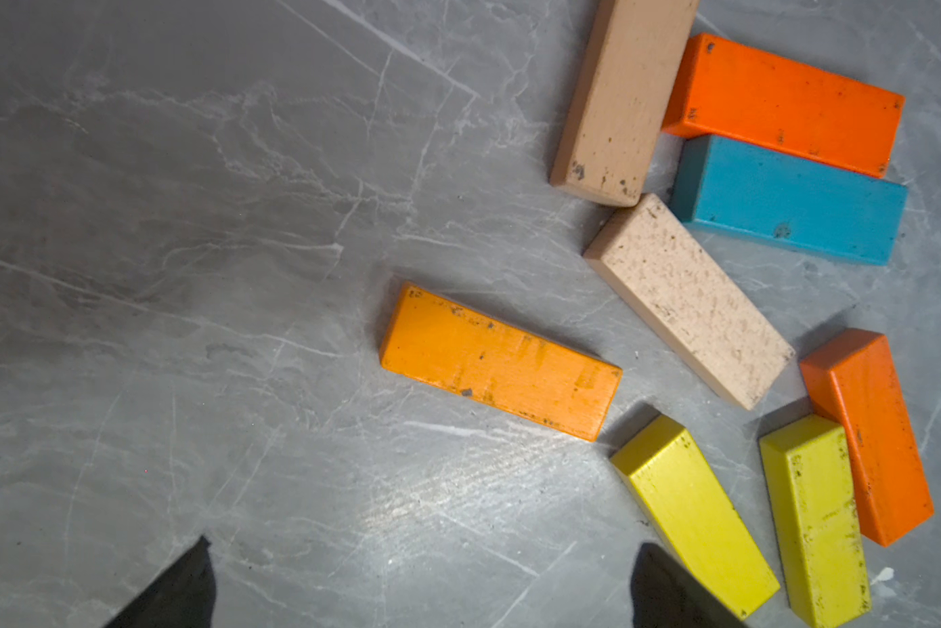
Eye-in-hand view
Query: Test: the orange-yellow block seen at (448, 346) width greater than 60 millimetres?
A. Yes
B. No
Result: B
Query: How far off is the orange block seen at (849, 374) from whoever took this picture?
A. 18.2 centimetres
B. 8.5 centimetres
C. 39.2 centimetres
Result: A
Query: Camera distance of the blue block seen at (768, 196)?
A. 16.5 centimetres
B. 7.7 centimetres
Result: A
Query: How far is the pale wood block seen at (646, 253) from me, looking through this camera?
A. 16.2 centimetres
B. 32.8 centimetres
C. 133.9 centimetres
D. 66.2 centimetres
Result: A
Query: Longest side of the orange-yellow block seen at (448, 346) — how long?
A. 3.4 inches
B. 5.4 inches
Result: A
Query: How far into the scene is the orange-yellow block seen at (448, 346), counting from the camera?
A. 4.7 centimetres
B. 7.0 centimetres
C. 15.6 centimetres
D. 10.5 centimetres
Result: C
